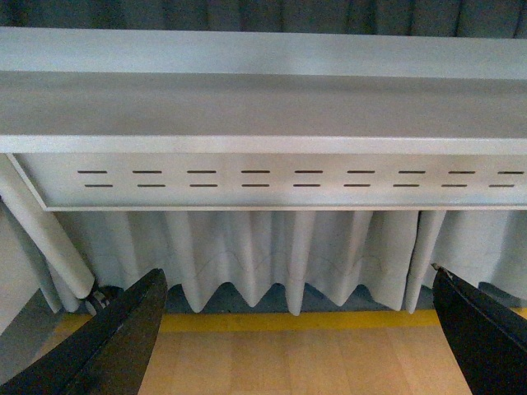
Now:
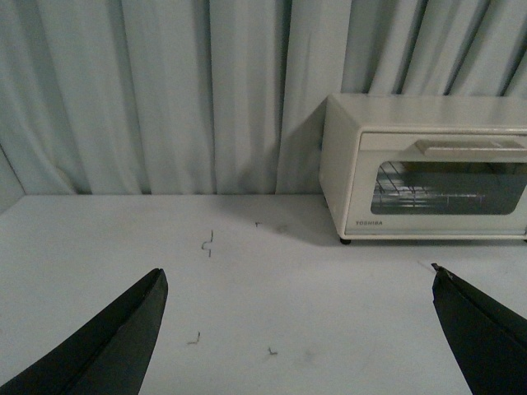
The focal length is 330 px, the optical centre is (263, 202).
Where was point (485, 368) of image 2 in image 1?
on the gripper
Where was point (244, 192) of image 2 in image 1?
hidden
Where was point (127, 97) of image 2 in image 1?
hidden
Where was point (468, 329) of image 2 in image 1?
on the gripper
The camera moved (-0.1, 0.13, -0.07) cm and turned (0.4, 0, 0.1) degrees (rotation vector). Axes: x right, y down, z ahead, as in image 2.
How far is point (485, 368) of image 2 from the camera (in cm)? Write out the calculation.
In image 1: it moves with the camera, so can't triangulate
Depth by eye ≈ 7.9 cm
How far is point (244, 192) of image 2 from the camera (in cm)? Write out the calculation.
In image 1: hidden, so can't triangulate
Depth by eye ≈ 66.9 cm
